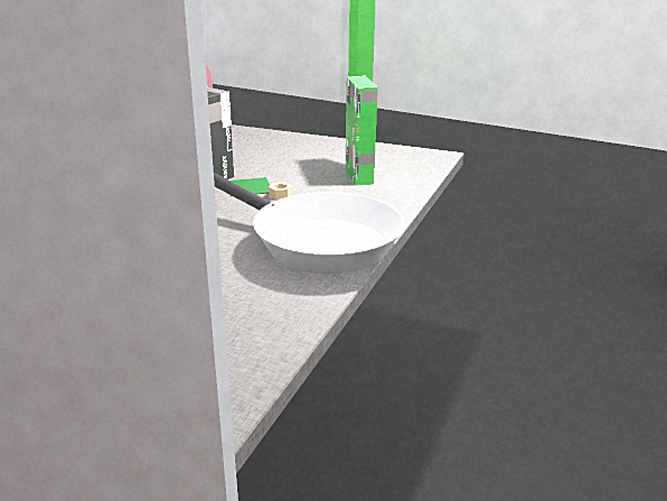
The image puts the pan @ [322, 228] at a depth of 1.1 m.
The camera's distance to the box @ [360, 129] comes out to 1.3 m.
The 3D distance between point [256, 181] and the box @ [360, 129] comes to 0.2 m.
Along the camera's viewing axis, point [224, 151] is 1.3 m out.
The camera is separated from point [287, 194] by 1.3 m.
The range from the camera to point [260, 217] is 1.1 m.
